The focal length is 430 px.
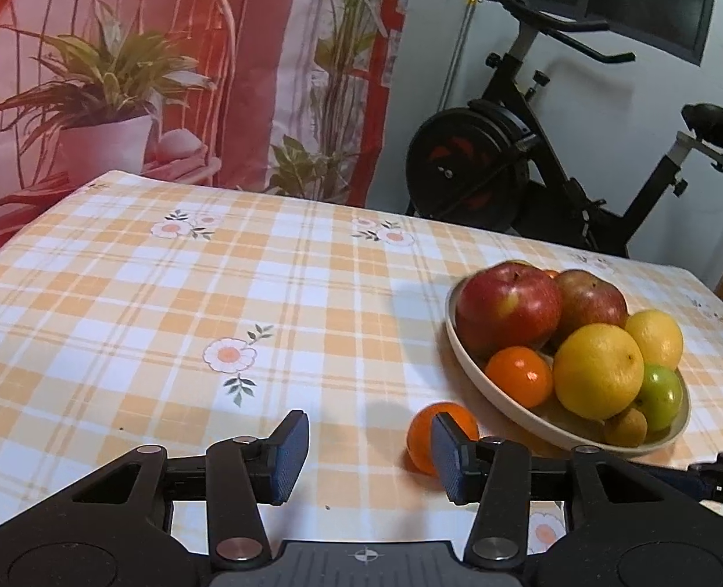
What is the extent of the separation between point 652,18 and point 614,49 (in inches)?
10.10

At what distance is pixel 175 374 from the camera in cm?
22.3

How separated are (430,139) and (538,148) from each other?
1.291 ft

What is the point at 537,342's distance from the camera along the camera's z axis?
250 mm

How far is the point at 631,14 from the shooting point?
1.126 meters

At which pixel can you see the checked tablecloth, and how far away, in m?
[144, 297], 0.274 m

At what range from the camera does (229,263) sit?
33.0 cm

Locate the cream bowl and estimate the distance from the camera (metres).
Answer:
(551, 431), 0.201 metres

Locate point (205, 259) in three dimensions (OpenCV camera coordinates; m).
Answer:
(-0.124, -0.028, 0.330)

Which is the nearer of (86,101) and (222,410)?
(222,410)

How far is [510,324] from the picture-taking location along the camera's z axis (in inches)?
9.59

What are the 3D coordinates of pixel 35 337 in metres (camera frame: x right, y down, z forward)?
(-0.206, 0.024, 0.217)

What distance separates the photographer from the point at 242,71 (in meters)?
0.622

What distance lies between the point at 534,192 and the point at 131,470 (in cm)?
137.9

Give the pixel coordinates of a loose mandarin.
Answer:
(422,439)

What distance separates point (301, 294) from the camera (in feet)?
1.027

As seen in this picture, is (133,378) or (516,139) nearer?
(133,378)

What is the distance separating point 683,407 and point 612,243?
1.067 m

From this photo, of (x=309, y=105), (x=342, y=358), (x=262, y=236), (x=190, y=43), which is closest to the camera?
(x=342, y=358)

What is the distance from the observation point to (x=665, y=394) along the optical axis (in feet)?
0.706
